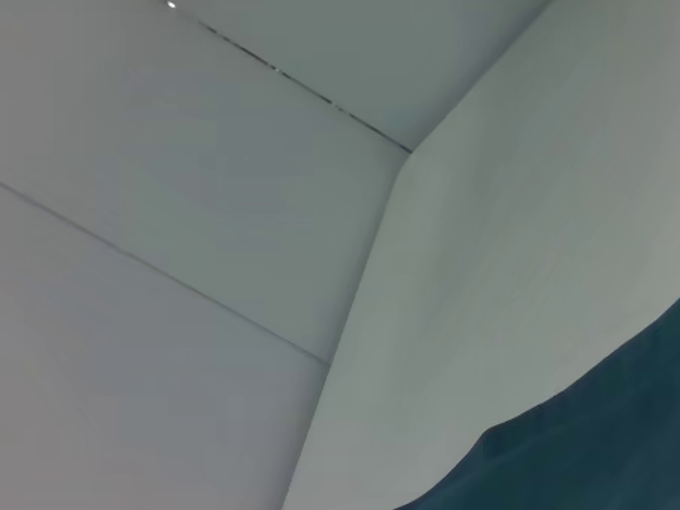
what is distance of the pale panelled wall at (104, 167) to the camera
Around 114.4cm.
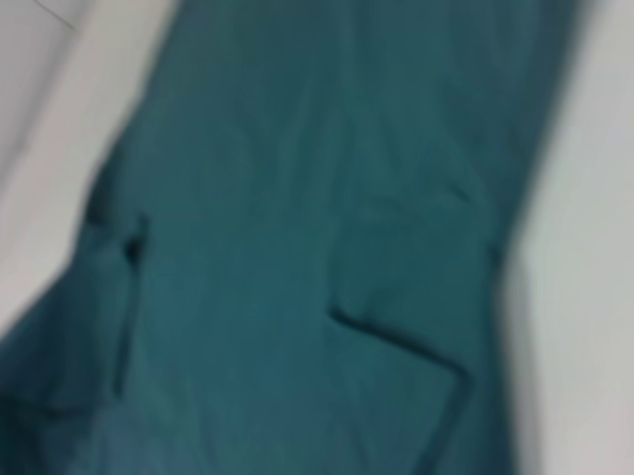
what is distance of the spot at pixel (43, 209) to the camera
Around 71.8cm.
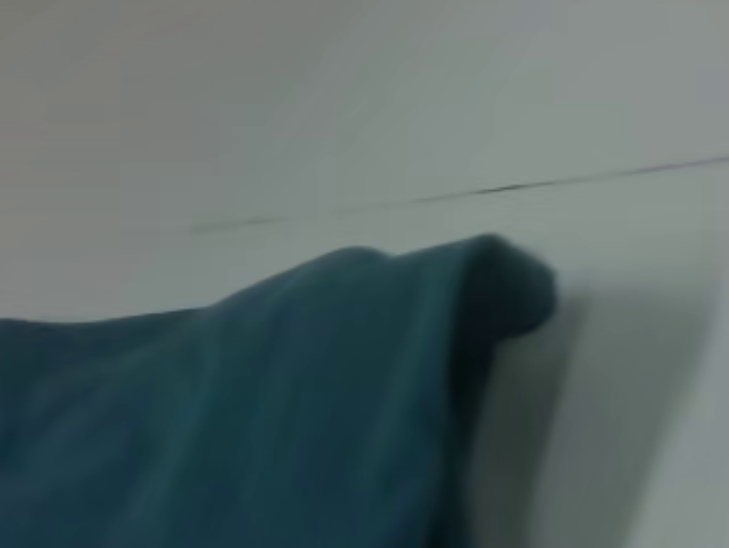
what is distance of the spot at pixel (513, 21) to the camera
Around 56.3cm.
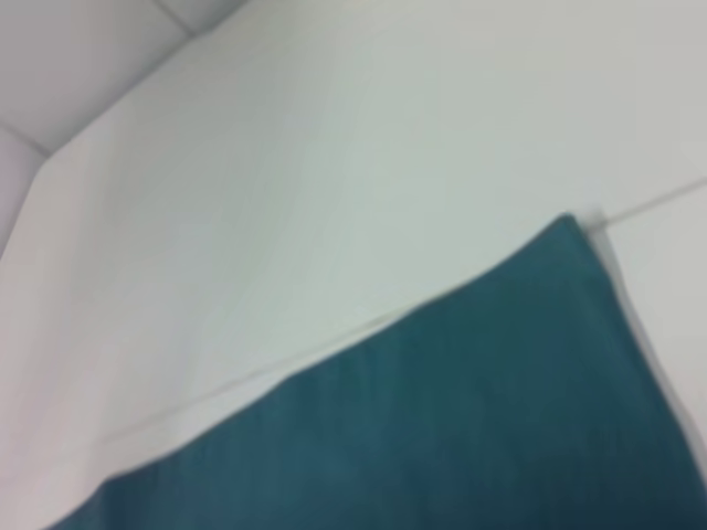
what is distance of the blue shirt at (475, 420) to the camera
Around 34.3cm.
